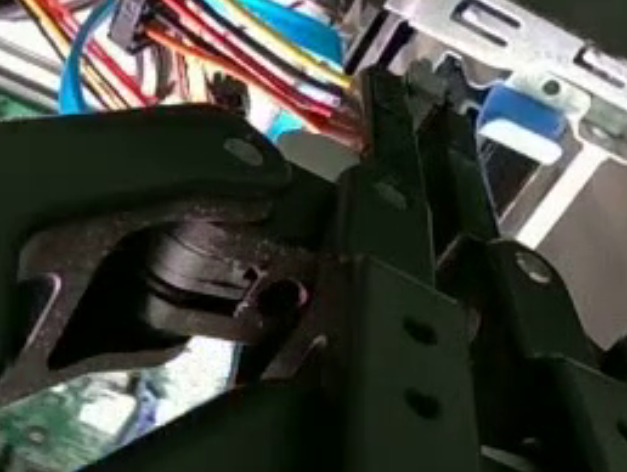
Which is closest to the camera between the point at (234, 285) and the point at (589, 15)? The point at (234, 285).
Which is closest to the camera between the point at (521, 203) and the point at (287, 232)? The point at (287, 232).
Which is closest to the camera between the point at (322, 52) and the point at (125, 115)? The point at (125, 115).
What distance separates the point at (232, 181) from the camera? Around 110 mm.
